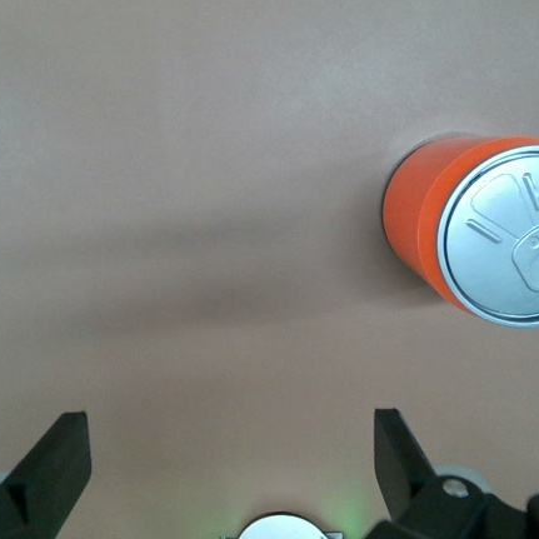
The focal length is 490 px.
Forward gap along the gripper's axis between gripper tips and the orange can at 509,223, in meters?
0.261 meters
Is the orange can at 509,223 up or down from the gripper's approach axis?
up
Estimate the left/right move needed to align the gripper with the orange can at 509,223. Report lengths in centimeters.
22.7 centimeters to the right
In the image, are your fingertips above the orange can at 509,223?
no
